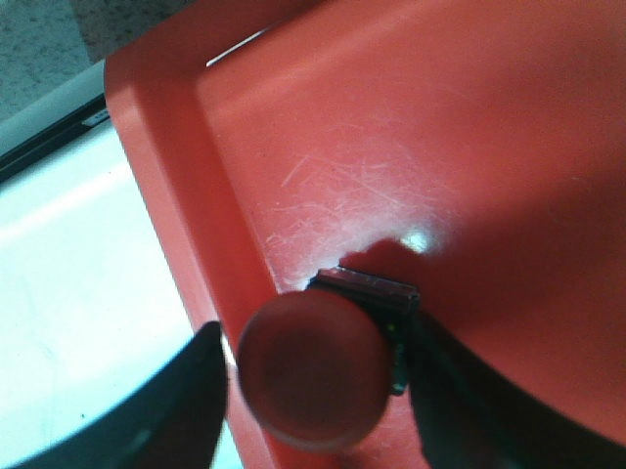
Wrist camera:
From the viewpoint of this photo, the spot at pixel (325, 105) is 187 mm away.
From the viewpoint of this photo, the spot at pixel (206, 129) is 198 mm away.
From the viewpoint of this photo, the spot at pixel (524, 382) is 169 mm away.
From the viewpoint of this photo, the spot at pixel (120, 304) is 220 mm away.
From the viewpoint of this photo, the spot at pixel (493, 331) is 171 mm away.
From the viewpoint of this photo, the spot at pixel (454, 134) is 173 mm away.
